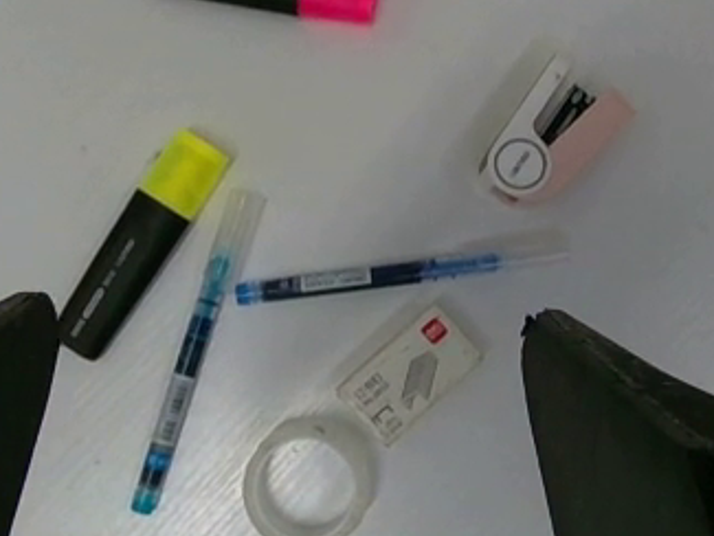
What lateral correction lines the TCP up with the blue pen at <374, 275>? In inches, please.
1.1 inches right
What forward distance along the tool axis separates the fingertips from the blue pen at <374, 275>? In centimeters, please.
13.2 centimeters
